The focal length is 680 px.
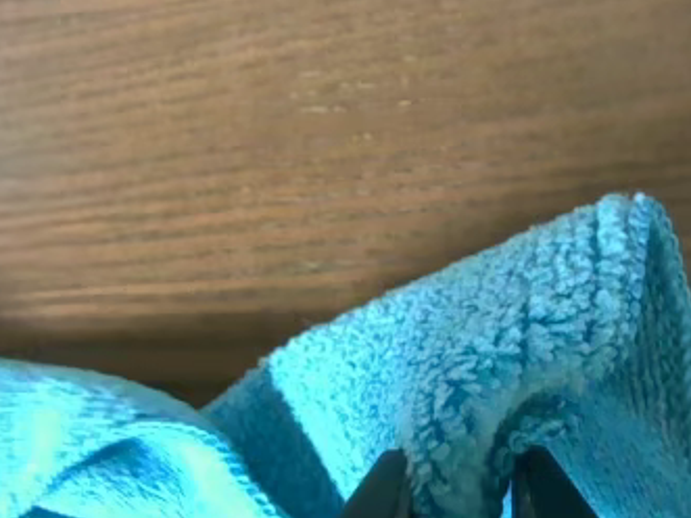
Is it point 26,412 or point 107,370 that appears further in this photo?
point 107,370

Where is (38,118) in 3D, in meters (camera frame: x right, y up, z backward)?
(-0.102, 0.048, -0.248)

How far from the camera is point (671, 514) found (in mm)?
126

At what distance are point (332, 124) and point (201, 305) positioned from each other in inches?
2.62

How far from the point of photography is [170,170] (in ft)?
0.735

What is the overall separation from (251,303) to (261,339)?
0.011 meters

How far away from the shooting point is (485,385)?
0.089 metres

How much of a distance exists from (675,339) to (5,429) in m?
0.157

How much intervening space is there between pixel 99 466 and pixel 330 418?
0.061 m

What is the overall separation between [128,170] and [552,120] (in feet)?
0.442

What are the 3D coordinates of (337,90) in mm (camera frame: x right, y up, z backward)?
(-2, 51, -209)

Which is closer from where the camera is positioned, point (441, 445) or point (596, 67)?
point (441, 445)

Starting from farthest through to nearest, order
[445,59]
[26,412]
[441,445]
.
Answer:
1. [445,59]
2. [26,412]
3. [441,445]

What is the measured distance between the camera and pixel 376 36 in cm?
20.9

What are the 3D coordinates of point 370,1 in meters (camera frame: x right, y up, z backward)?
(0.009, 0.081, -0.212)

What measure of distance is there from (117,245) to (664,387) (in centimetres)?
16.7

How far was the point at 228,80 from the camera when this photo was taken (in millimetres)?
224

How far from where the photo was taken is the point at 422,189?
0.630 ft

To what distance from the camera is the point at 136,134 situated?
0.232m

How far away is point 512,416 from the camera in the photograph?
8.7 cm

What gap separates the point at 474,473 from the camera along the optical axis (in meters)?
0.082

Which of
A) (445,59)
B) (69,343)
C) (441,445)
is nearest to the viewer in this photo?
(441,445)

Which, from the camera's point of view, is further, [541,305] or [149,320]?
[149,320]
